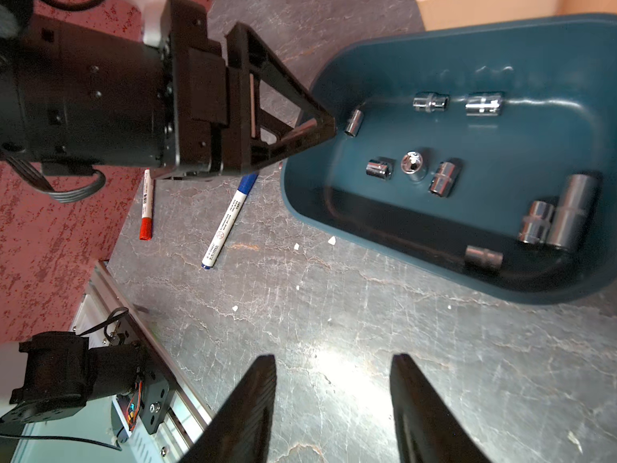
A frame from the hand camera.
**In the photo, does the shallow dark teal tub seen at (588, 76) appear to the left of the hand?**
No.

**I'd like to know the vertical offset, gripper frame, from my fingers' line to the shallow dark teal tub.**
Up by 87 mm.

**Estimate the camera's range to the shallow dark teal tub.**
Roughly 180 mm.

